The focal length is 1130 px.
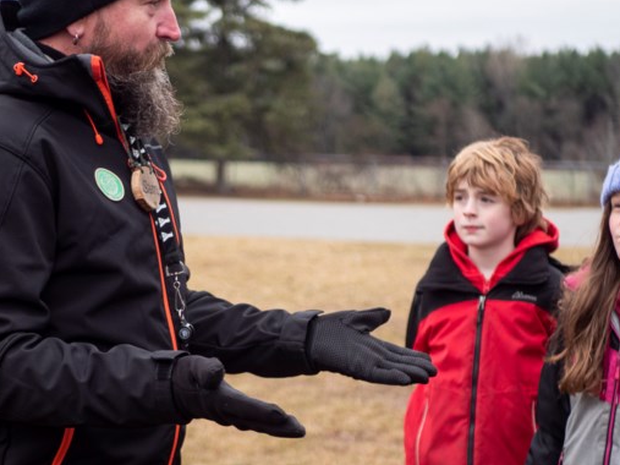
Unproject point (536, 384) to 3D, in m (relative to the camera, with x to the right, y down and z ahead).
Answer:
(0.64, 0.43, 3.20)

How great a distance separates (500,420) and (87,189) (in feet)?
4.95

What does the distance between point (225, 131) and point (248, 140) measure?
4.27ft

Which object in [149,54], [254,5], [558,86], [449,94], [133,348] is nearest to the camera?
[133,348]

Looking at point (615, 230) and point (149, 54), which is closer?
point (149, 54)

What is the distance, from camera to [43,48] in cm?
231

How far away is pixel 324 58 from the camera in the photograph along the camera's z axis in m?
31.3

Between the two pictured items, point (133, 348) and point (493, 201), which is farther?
point (493, 201)

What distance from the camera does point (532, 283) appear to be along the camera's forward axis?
3.23 meters

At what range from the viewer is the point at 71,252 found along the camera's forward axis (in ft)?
6.92

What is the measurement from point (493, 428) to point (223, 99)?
2655 centimetres

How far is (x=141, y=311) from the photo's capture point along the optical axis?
219cm

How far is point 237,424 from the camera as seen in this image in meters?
1.97

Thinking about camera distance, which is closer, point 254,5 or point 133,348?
point 133,348

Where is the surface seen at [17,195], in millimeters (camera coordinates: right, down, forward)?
(-523, -67, 2036)

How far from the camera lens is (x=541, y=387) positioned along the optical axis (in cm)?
290

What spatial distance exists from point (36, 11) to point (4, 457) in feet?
2.95

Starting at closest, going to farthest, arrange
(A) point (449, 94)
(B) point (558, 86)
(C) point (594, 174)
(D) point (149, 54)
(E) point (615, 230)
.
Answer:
(D) point (149, 54), (E) point (615, 230), (C) point (594, 174), (B) point (558, 86), (A) point (449, 94)

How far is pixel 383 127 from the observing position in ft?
91.3

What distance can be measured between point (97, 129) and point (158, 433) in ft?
2.03

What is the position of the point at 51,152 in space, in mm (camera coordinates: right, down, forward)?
(-477, -149, 2102)

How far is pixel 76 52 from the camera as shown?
7.81ft

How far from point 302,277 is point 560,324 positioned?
1006 centimetres
